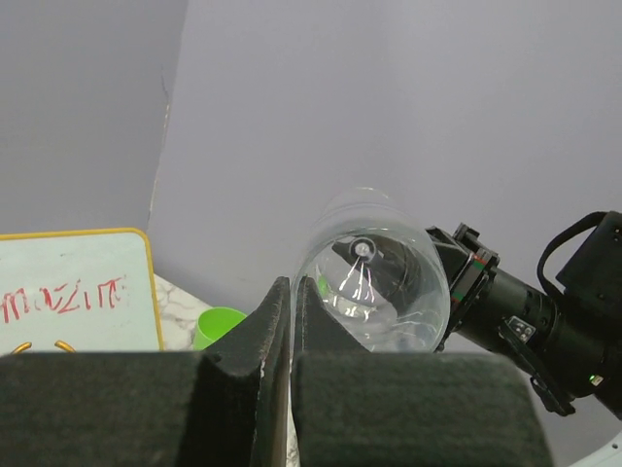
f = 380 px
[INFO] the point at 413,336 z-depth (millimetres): 170
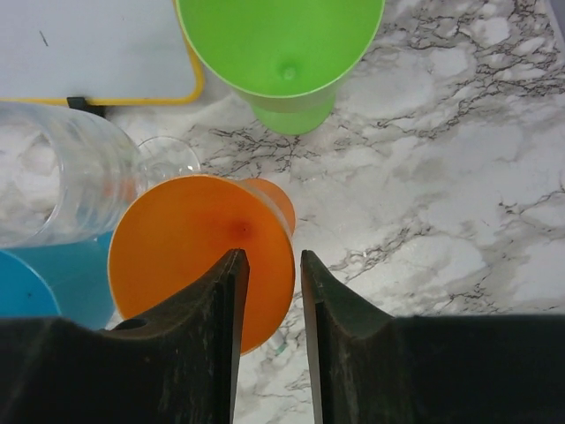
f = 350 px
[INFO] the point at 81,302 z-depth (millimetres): 171
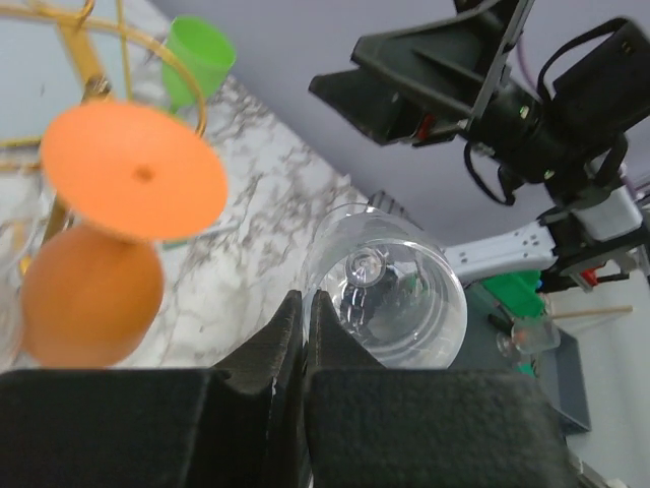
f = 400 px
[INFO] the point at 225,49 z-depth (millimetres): 534
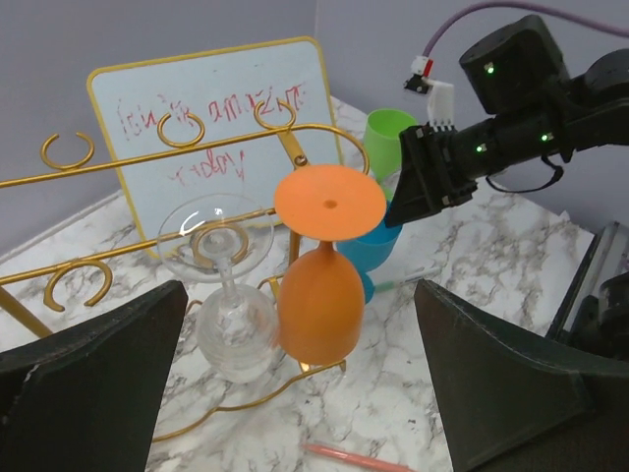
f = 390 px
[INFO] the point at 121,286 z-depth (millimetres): 583
